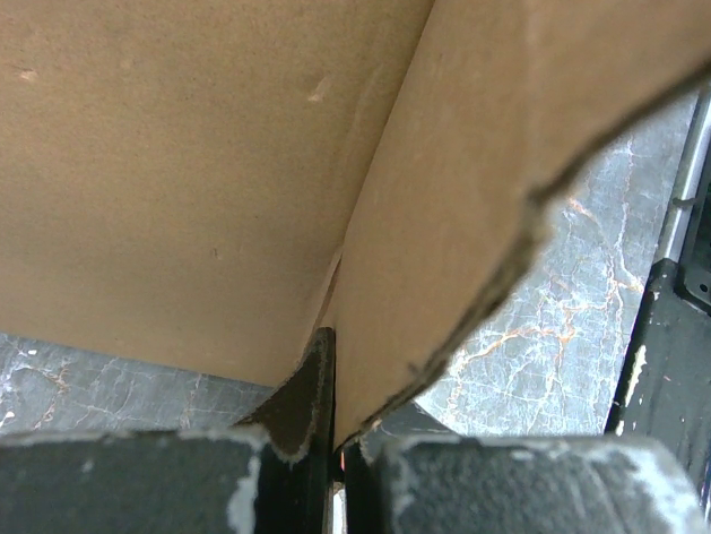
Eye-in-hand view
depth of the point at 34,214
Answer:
about 0.159 m
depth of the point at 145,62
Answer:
about 0.116 m
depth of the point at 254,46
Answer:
about 0.112 m
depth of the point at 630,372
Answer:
about 0.317 m
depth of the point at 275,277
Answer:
about 0.176 m
